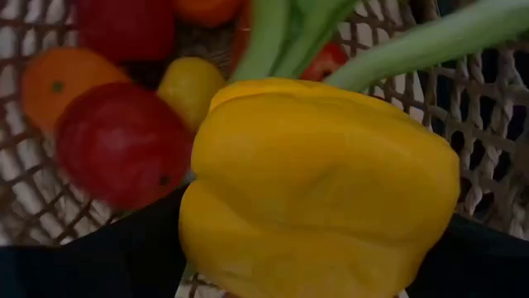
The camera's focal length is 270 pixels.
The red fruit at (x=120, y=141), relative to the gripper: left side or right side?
left
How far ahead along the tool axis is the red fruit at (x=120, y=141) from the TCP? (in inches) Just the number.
1.6
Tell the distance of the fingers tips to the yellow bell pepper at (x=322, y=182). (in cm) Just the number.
4.8
